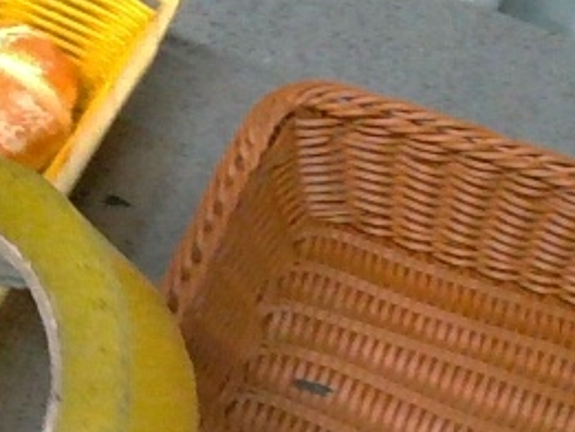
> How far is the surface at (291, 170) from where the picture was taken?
I'd estimate 404 millimeters.
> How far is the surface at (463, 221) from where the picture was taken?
I'd estimate 409 millimeters.
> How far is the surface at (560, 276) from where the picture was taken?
I'd estimate 410 millimeters.
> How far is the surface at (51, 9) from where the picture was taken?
I'd estimate 450 millimeters.
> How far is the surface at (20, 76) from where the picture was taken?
I'd estimate 400 millimeters.
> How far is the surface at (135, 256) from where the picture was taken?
I'd estimate 419 millimeters.
